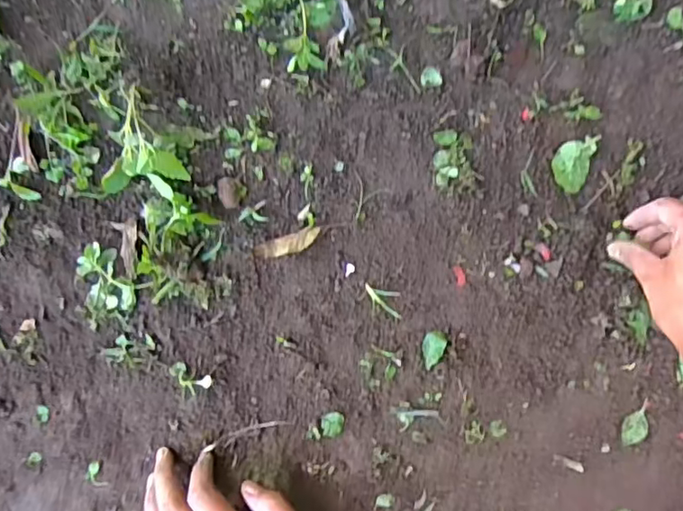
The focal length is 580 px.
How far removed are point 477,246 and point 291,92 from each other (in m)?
0.207

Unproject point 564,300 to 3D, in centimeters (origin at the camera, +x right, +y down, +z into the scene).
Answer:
(19.7, 4.0, 51.3)

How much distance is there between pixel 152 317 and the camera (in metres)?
0.484

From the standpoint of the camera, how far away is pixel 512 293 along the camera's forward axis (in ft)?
1.673

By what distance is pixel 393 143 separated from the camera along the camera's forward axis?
49.5cm

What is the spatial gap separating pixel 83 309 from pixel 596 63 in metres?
0.483

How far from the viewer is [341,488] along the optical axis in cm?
50.3

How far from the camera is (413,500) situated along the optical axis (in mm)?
508

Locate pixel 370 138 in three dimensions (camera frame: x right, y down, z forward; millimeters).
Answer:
(25, -101, 496)

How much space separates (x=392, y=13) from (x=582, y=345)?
33.3 cm

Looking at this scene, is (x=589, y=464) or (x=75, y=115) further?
(x=589, y=464)

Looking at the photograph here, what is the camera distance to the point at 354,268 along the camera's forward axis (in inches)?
19.69

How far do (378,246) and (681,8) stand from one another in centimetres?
33.3

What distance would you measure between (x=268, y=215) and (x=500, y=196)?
201 mm

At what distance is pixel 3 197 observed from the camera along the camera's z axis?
1.559 feet

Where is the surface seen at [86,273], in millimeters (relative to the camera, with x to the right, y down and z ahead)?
(-210, 15, 479)

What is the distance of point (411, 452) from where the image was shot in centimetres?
50.7

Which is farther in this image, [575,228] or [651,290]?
[575,228]

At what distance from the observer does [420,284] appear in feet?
1.649

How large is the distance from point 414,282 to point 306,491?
0.664 feet
